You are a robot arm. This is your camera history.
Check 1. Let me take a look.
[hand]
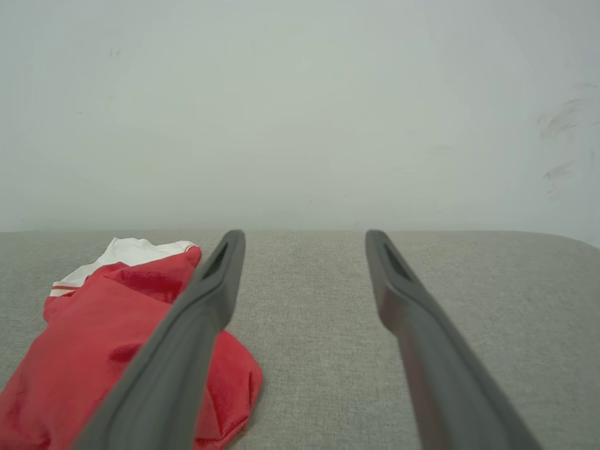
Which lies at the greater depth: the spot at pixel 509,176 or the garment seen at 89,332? the spot at pixel 509,176
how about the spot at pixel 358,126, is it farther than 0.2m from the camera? yes
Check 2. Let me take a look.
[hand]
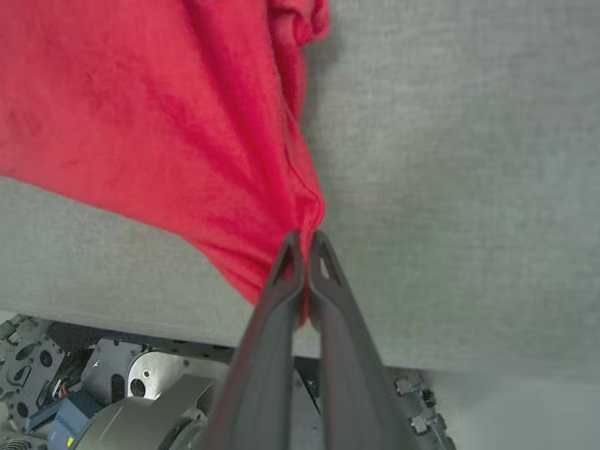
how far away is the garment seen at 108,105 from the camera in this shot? 0.13m
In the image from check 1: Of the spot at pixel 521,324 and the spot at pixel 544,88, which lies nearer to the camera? the spot at pixel 521,324
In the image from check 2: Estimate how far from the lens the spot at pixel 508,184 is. 0.12m
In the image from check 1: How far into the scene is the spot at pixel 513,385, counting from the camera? 0.22m
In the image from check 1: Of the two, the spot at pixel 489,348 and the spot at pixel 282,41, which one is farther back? the spot at pixel 282,41
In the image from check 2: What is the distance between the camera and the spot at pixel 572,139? 0.11m
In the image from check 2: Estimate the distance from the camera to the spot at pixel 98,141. 0.14m
